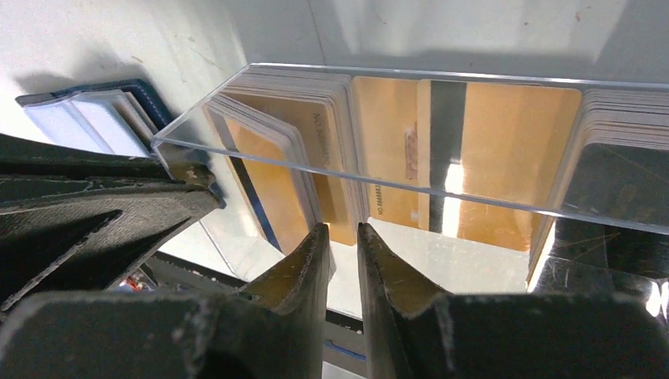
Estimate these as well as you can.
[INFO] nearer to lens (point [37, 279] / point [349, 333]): point [37, 279]
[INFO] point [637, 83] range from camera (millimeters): 107
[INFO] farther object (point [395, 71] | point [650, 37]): point [395, 71]
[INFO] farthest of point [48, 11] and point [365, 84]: point [48, 11]
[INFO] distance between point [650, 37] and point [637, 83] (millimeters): 14
